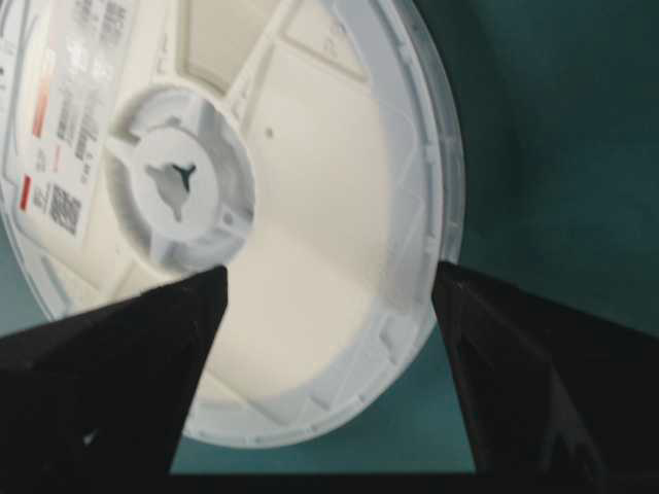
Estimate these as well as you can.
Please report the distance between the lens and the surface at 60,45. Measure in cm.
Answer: 21.2 cm
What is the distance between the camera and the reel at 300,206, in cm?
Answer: 18.3 cm
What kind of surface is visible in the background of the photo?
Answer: A plain, dark green surface
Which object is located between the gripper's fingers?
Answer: A round, white plastic reel is located between the gripper's fingers.
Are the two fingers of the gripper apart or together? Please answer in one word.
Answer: Apart
